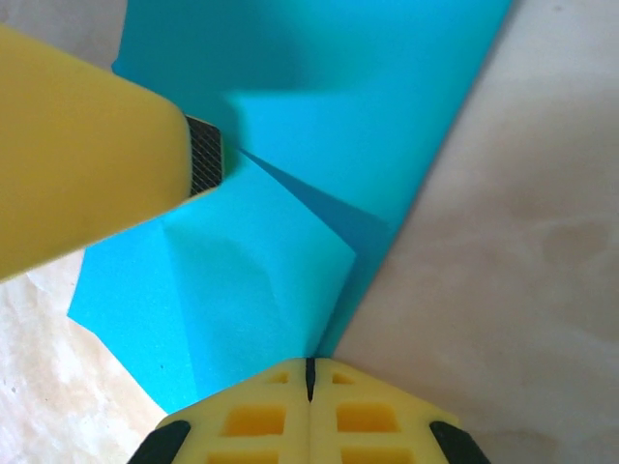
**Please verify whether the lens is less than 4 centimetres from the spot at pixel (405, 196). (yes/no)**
No

